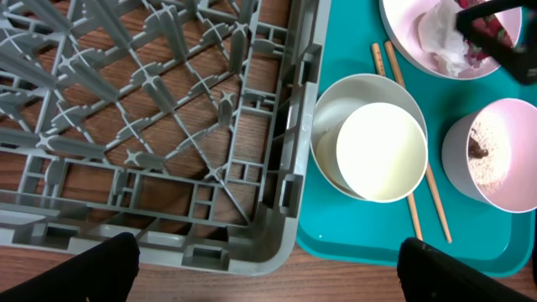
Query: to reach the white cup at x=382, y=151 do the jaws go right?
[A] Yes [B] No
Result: [A] Yes
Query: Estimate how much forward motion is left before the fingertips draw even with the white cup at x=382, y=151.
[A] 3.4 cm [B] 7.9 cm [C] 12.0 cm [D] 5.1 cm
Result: [C] 12.0 cm
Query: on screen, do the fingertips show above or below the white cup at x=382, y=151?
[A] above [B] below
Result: [B] below
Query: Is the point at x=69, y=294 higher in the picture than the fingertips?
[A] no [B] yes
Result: [A] no
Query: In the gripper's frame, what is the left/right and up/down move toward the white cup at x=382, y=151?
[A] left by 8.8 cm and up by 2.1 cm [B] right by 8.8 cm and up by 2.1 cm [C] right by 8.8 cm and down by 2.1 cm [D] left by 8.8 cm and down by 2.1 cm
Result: [C] right by 8.8 cm and down by 2.1 cm
